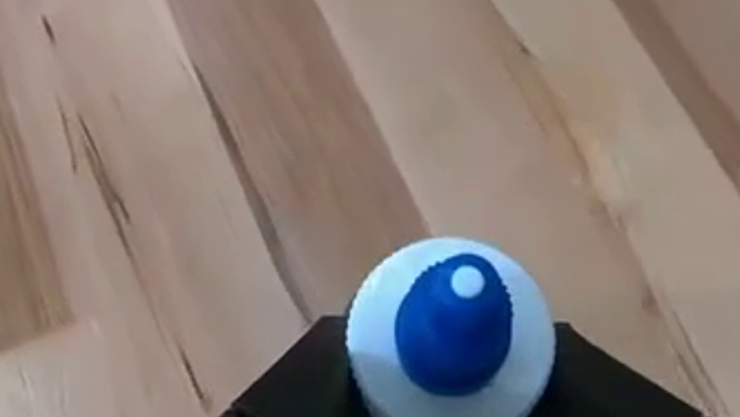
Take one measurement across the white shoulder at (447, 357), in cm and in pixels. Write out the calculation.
True span ≈ 2.6 cm
Opposite edges: (348, 357), (553, 357)
Apparent span = 553 - 348 = 205 px
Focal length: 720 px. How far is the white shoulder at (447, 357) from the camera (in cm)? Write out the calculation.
Distance = focal length × true span / apparent span = 720 × 2.6 / 205 = 9.1 cm
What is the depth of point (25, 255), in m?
0.204
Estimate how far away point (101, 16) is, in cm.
23.2
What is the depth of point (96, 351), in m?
0.195
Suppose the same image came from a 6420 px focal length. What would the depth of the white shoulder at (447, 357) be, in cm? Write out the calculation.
Distance = focal length × true span / apparent span = 6420 × 2.6 / 205 = 81.4 cm
